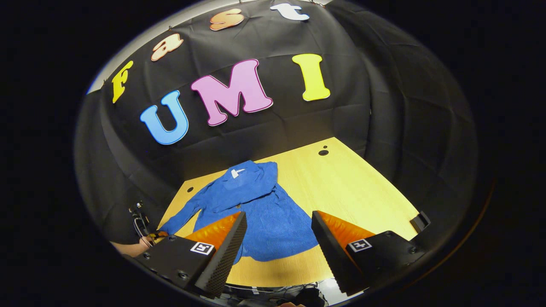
What distance is point (269, 64) from the camera at? Tell me briefly.
Answer:
Around 515 mm.
is the yellow table at (362, 187) closer than 900 mm to the camera
Answer:
Yes.
Quick one: how much further out is point (251, 198) than point (361, 216)? Tell me briefly.
Answer:
Just about 210 mm.
distance from camera to point (277, 214)? Tell me briefly.
Answer:
Point (277, 214) sits about 427 mm away.
So how far away from us is point (264, 83) in this picture? Tell me briefly.
Answer:
I'd say 571 mm.
